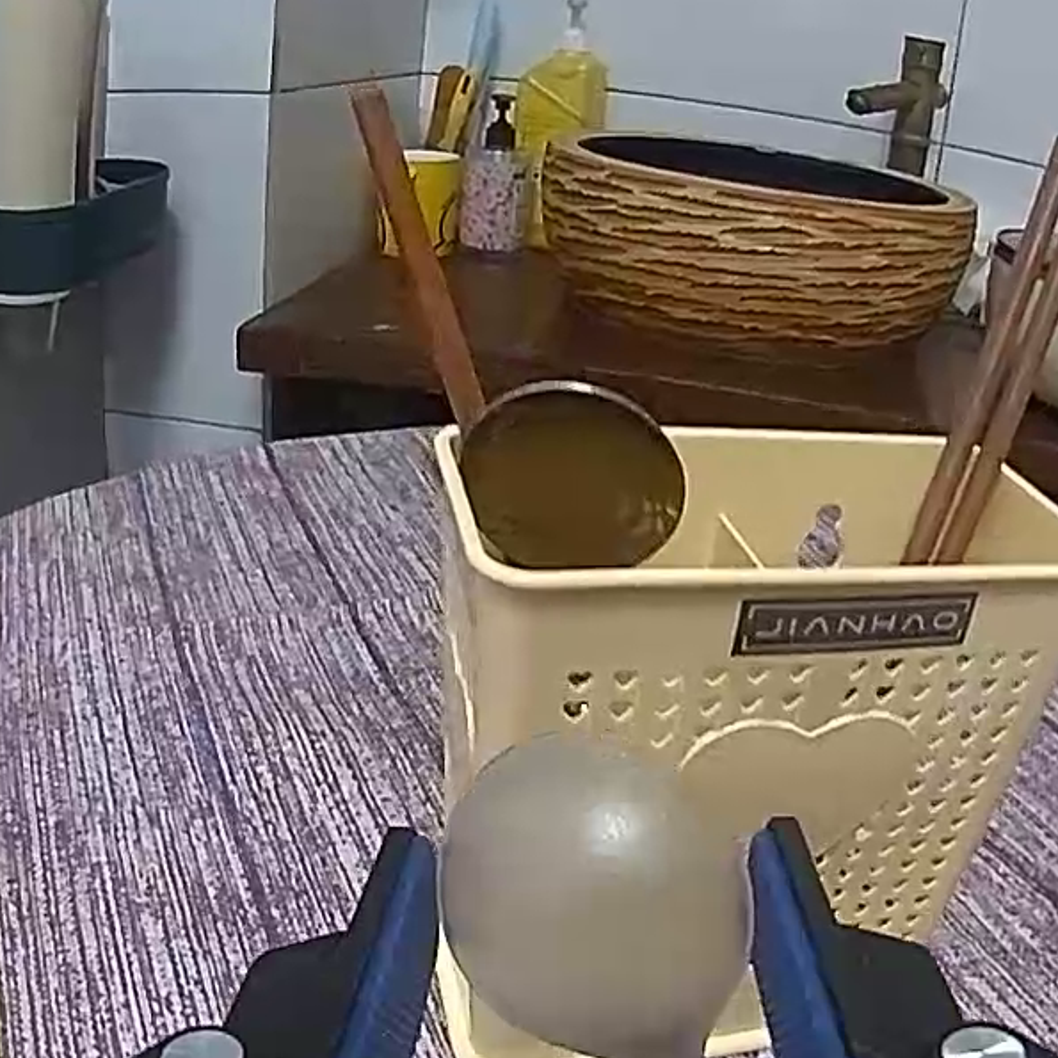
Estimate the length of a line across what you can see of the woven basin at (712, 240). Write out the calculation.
Actual size ≈ 34.1 cm
Opposite edges: (545, 215), (960, 276)
Apparent size = sqrt((960 - 545)^2 + (276 - 215)^2) = 419 px
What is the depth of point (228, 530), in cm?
50.1
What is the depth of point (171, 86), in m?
0.790
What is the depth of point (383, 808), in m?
0.344
